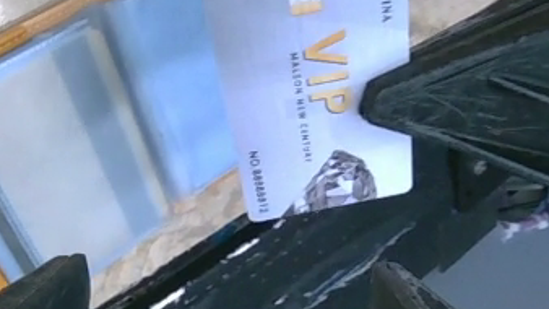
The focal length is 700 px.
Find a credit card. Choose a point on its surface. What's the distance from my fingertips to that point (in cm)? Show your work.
Where the fingertips would meet: at (226, 272), depth: about 14.8 cm
Credit card: at (307, 12), depth: about 18.0 cm
Ahead = object depth - fingertip depth = 18.0 - 14.8 = 3.2 cm
Right of the fingertips: about 1.9 cm
Down from the fingertips: about -6.2 cm
Straight-line distance = sqrt(ahead^2 + right^2 + down^2) = sqrt(3.2^2 + 1.9^2 + (-6.2)^2) = 7.2 cm
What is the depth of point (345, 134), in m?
0.200
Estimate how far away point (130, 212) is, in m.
0.279
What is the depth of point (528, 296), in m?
0.597
